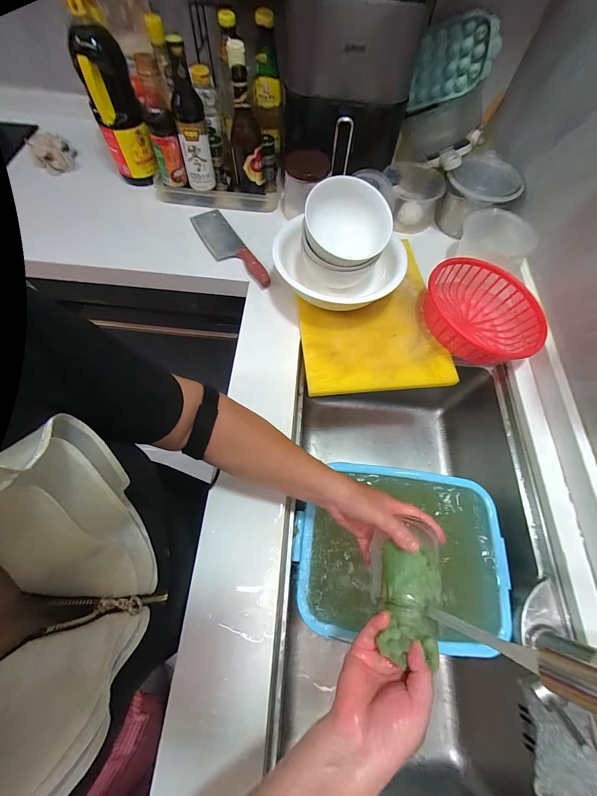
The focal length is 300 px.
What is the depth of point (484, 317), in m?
0.54
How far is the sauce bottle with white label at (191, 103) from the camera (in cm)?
62.2
